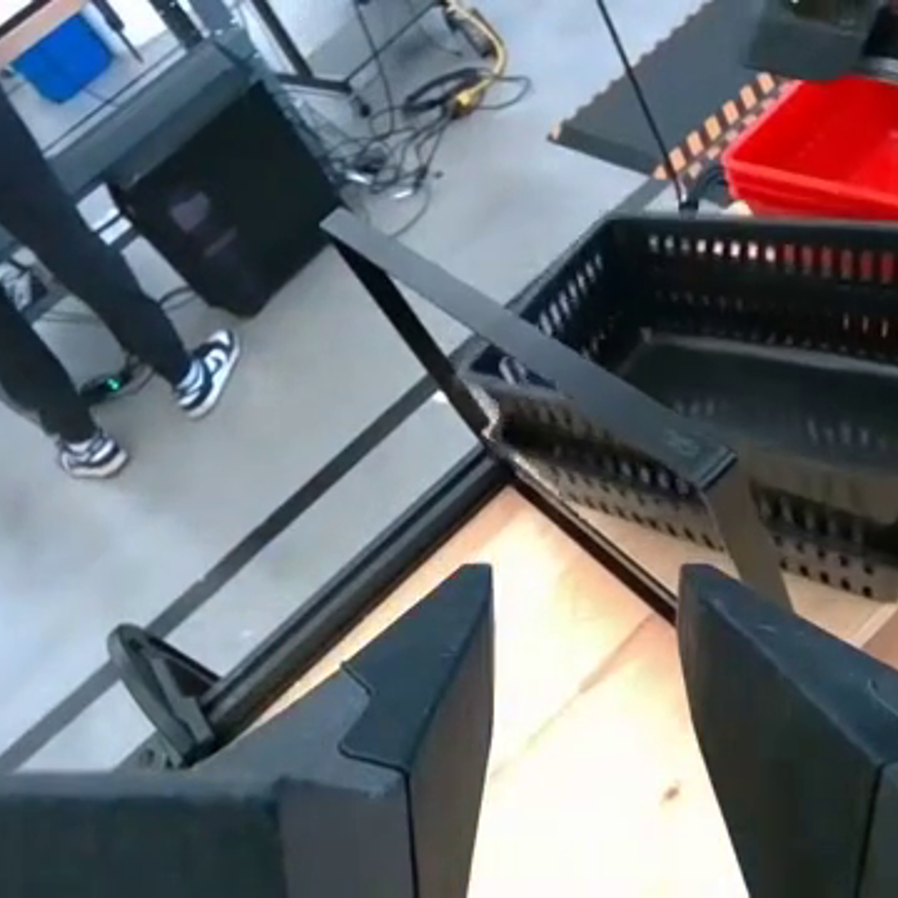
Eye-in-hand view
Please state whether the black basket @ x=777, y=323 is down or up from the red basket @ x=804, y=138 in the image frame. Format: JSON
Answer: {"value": "down"}
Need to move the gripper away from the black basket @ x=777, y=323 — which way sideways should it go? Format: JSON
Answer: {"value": "left"}
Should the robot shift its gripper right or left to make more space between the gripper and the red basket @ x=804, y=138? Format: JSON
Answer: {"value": "left"}
